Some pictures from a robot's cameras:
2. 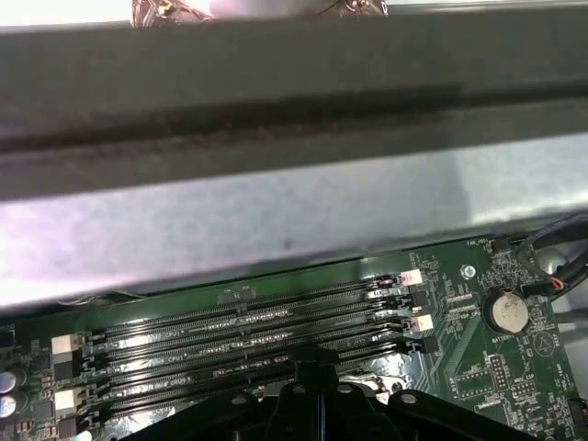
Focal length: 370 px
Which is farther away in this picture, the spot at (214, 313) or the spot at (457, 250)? the spot at (457, 250)
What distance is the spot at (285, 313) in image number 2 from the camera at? 6.8 inches
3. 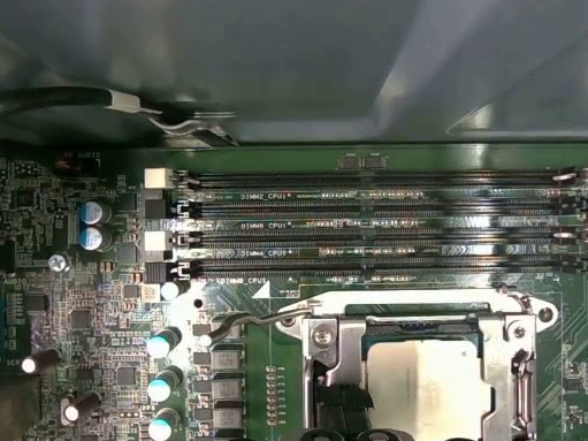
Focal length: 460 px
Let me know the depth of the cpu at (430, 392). 6.2 inches
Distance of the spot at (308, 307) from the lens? 6.5 inches
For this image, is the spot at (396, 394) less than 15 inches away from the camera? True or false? true
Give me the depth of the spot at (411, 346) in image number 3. 6.2 inches
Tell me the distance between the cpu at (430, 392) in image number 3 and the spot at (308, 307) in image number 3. 2.1 inches
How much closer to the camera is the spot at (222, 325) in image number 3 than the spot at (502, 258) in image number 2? 1.3 inches
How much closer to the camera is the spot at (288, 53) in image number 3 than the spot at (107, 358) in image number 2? 2.3 inches
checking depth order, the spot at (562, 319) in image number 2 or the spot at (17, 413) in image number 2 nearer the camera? the spot at (17, 413) in image number 2
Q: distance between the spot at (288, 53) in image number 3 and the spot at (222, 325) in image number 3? 4.0 inches
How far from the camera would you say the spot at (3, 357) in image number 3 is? 6.6 inches
